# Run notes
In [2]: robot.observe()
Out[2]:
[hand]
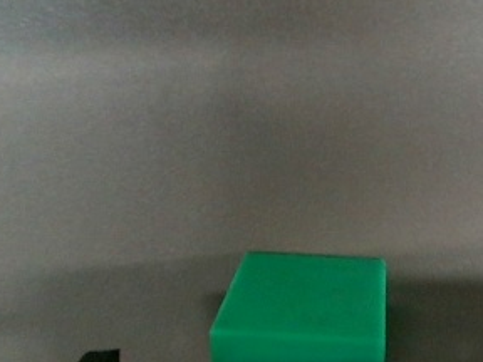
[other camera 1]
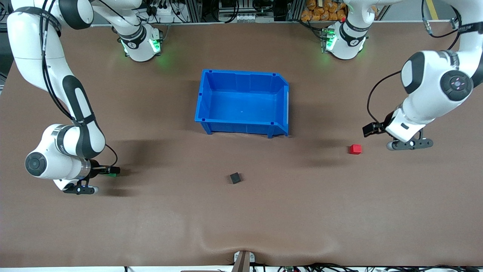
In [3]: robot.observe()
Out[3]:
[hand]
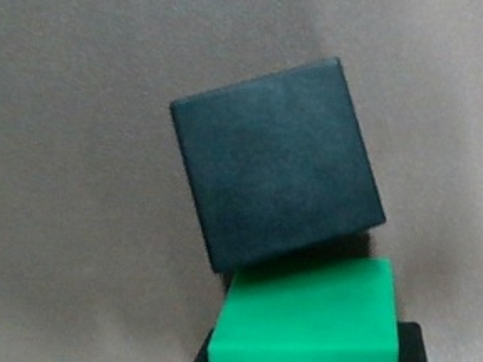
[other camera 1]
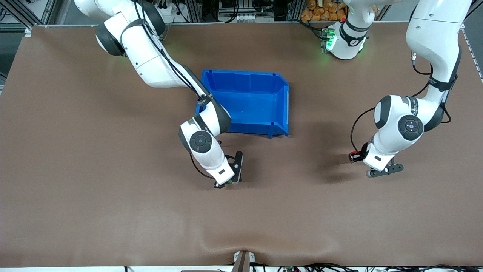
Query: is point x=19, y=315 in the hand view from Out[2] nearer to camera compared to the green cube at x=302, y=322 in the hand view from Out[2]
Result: No.
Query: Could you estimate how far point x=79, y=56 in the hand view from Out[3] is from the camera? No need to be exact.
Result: The range from the camera to point x=79, y=56 in the hand view from Out[3] is 16 cm.
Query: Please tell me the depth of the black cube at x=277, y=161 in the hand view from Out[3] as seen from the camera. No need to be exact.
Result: The estimated depth of the black cube at x=277, y=161 in the hand view from Out[3] from the camera is 13 cm.
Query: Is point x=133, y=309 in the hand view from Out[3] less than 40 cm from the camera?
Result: Yes.
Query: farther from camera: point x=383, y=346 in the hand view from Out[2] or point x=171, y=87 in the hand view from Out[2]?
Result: Depth comparison of point x=383, y=346 in the hand view from Out[2] and point x=171, y=87 in the hand view from Out[2]: the farther is point x=171, y=87 in the hand view from Out[2].
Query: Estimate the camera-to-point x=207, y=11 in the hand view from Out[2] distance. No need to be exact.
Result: The z-distance from the camera to point x=207, y=11 in the hand view from Out[2] is 15 cm.
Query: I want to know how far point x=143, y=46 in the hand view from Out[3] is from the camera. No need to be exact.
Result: Point x=143, y=46 in the hand view from Out[3] is at a depth of 16 cm.
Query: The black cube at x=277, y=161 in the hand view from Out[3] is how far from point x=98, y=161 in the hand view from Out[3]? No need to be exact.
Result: A straight line from point x=98, y=161 in the hand view from Out[3] to the black cube at x=277, y=161 in the hand view from Out[3] would be 5 cm long.
